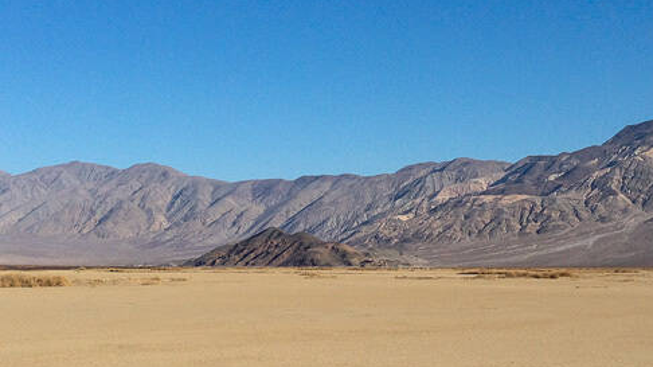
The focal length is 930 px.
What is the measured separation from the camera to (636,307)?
26989mm

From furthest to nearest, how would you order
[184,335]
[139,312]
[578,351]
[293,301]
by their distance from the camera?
[293,301] → [139,312] → [184,335] → [578,351]

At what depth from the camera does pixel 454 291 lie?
1551 inches

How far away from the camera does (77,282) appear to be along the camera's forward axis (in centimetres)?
5027

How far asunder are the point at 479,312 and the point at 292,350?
10363 millimetres

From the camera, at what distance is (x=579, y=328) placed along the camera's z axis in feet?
64.9

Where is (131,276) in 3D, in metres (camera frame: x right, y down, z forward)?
(-13.87, 6.57, 68.21)

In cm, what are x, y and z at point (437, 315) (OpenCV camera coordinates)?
(292, 343, 2439)

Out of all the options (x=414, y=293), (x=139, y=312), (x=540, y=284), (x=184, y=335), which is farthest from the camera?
(x=540, y=284)

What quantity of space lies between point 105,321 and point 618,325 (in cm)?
1187

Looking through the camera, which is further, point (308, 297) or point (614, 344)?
point (308, 297)

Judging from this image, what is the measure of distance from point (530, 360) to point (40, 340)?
928cm

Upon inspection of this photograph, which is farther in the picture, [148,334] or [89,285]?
[89,285]

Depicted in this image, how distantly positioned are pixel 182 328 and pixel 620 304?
1445 cm

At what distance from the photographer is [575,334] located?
18.6m

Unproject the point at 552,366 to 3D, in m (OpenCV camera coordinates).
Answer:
(3.35, 2.69, 13.68)

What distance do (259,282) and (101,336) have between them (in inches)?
1255

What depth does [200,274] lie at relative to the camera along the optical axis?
76139 millimetres

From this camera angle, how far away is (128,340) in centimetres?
1799

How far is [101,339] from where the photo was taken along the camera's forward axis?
1832cm

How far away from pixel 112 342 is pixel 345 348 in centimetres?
453

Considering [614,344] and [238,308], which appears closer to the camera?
[614,344]

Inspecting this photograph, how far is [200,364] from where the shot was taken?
14339 millimetres
